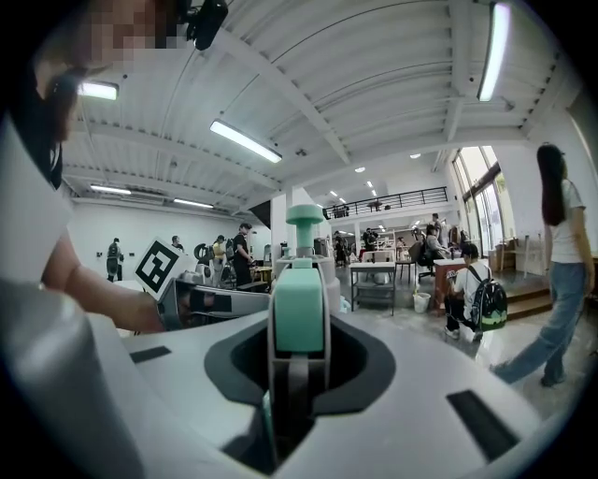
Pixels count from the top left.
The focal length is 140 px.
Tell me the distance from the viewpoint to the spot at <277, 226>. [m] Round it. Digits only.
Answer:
3.98
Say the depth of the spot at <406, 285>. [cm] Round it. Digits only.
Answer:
214
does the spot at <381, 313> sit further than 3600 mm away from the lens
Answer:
no
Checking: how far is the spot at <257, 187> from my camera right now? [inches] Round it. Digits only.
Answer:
144
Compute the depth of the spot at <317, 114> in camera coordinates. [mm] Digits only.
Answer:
1474
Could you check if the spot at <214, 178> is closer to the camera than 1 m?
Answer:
no
